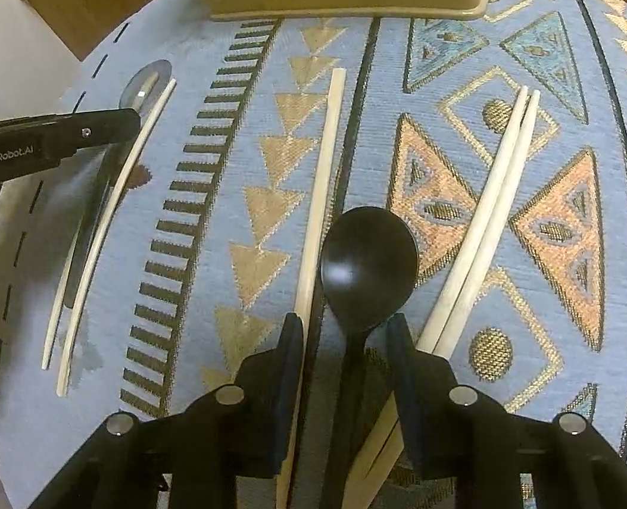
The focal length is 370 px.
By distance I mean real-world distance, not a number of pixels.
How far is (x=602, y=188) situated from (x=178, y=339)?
0.20 meters

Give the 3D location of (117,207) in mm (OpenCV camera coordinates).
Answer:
(-110, -25, 184)

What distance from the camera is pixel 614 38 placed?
0.13 meters

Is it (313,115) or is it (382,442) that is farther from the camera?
(313,115)

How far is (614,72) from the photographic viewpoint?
0.425 feet

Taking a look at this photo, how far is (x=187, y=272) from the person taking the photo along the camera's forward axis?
15.8 centimetres

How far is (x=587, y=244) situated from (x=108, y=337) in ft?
0.72

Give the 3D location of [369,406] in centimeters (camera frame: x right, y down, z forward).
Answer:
(1.9, 5.5, 12.3)

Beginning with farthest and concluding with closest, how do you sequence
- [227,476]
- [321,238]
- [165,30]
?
[165,30]
[321,238]
[227,476]

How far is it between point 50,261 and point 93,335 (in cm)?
6.8

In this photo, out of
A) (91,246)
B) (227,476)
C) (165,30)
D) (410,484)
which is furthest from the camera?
(165,30)

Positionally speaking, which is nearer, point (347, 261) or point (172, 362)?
point (347, 261)

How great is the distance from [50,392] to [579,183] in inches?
11.37

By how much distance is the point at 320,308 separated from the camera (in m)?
0.14

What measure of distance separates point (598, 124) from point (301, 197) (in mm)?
145

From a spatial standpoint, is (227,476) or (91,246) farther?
(91,246)

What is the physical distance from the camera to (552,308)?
115mm

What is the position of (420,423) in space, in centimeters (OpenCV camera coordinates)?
(2.3, 3.7, 7.2)

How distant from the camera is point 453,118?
0.15 meters

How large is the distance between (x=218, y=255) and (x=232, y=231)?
0.040 feet

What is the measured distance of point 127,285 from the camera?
166 mm

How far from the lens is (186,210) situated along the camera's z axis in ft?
0.55

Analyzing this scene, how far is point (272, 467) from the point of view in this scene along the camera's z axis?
0.07 m
